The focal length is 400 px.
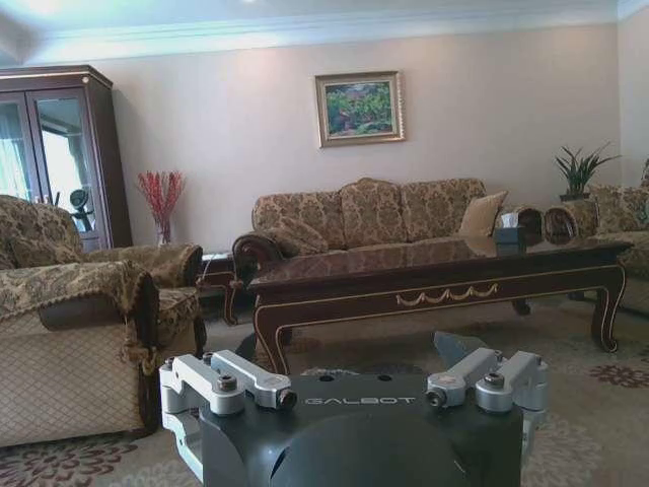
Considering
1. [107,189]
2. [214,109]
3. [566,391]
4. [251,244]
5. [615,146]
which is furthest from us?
[615,146]

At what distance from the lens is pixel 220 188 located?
3.630m

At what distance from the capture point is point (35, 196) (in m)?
3.067

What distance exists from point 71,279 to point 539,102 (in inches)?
162.18

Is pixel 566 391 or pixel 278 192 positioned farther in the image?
pixel 278 192

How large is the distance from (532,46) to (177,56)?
3298 mm

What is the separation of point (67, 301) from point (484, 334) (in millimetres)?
1984

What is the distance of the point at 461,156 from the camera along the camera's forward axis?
3.789 metres

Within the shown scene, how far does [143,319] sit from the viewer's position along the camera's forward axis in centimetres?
149.6

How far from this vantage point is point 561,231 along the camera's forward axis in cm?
282.1

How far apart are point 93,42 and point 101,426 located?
338.9 cm

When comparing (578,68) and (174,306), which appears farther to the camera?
(578,68)

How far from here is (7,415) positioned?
1.394m

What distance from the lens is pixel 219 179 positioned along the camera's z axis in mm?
3623

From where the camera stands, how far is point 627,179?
3.888 metres

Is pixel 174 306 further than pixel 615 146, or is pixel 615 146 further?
pixel 615 146

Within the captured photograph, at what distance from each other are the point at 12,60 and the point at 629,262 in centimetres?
472.1

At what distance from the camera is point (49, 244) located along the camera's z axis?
1847mm

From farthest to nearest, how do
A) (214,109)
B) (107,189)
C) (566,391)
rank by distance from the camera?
(214,109)
(107,189)
(566,391)

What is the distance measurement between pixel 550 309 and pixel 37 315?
2715 millimetres

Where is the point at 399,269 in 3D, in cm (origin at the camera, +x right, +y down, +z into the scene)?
(30.3, 8.4, 167.6)

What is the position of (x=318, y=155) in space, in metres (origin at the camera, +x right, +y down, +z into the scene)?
(-0.071, -0.862, 3.684)

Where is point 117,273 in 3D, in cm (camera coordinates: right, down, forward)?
(-70.1, 8.1, 132.9)
